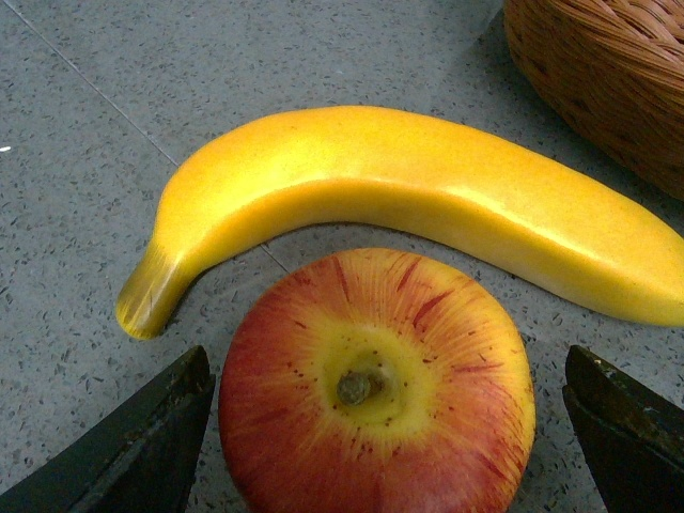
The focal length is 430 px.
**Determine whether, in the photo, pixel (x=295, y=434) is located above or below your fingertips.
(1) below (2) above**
(1)

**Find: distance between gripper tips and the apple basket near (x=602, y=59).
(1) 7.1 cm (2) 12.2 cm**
(2)

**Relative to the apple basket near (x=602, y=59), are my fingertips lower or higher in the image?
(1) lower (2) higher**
(1)

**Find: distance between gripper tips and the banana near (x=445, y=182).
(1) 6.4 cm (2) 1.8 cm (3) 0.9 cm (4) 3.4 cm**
(1)

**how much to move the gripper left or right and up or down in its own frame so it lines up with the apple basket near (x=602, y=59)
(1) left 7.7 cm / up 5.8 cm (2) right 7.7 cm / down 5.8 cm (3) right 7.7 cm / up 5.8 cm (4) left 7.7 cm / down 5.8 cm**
(3)

